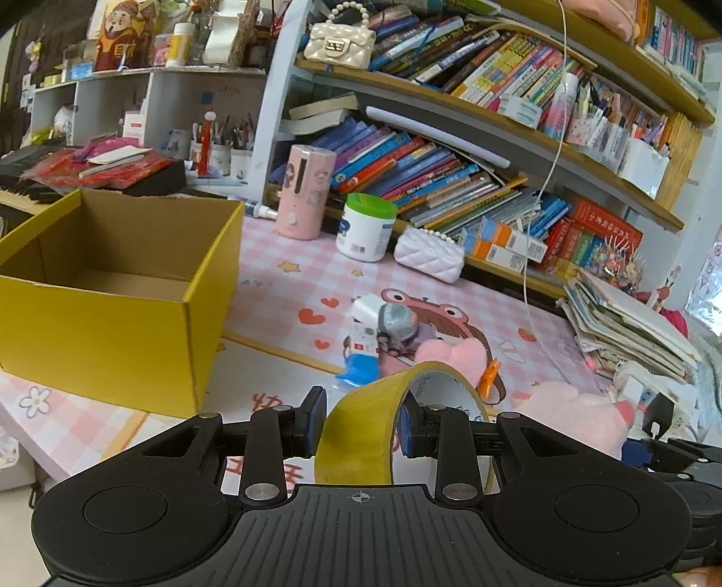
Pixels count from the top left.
How far into the scene is point (480, 372), counting from the camera? ~13.7 inches
Give a pixel on the yellow tape roll, and its distance along the optical axis in inches. (361, 429), 4.6 inches
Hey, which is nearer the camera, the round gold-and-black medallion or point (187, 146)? No round gold-and-black medallion in view, so I can't say.
